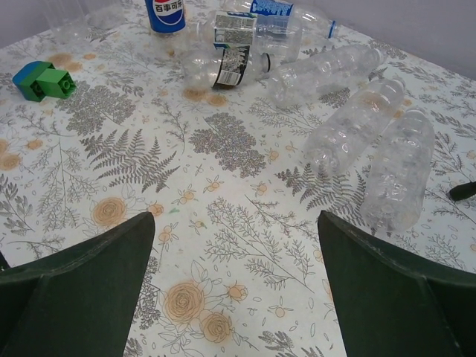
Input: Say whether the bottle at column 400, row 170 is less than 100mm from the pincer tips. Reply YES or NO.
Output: NO
